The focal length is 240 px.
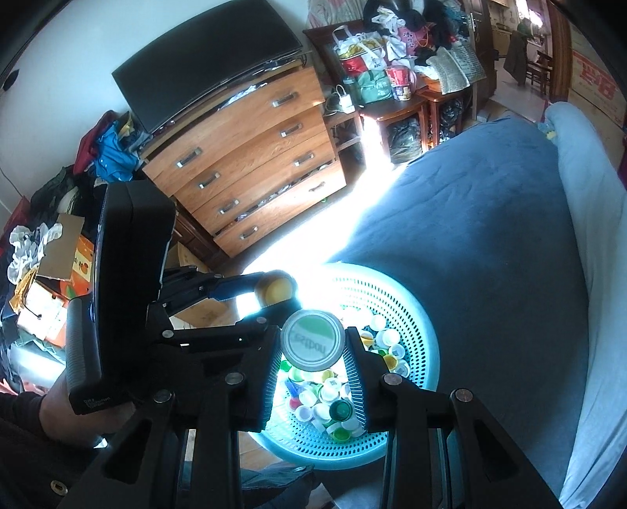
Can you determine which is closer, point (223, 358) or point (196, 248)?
point (223, 358)

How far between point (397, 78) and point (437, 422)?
1.390 meters

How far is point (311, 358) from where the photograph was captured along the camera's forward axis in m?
0.106

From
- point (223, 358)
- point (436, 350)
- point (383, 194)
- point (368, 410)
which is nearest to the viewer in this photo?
point (368, 410)

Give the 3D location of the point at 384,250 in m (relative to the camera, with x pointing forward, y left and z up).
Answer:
(0.521, -0.174, 0.038)

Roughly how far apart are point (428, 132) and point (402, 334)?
1312 mm

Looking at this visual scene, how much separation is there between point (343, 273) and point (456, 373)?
0.958 feet

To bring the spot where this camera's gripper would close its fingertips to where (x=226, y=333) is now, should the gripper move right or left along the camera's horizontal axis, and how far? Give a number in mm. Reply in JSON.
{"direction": "left", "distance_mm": 37}

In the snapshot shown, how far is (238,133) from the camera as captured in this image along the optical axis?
30.06 inches

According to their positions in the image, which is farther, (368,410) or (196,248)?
(196,248)

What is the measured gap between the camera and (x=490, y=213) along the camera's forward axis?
0.466m

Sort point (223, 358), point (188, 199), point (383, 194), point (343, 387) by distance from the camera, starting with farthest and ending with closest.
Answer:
1. point (188, 199)
2. point (383, 194)
3. point (343, 387)
4. point (223, 358)

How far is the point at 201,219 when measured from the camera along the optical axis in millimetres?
1035

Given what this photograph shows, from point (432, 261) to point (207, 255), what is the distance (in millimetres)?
1144

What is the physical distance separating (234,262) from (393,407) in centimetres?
130.5

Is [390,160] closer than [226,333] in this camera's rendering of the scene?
No

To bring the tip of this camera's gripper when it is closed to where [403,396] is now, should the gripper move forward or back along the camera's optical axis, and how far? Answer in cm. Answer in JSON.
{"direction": "back", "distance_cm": 6.2}

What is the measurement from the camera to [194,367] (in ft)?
0.321

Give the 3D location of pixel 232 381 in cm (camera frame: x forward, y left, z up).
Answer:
(7.5, 2.7, -4.1)

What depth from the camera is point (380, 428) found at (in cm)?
6.5

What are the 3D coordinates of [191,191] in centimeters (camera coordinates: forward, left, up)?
(90.0, 49.6, 32.7)

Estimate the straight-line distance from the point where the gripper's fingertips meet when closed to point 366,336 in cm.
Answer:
31.7

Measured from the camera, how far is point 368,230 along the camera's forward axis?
559mm

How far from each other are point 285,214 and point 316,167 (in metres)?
0.300

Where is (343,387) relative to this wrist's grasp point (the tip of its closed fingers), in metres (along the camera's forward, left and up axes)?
(0.230, -0.059, -0.163)

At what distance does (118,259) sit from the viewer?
0.233 feet

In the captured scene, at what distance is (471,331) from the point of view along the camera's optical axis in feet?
1.231
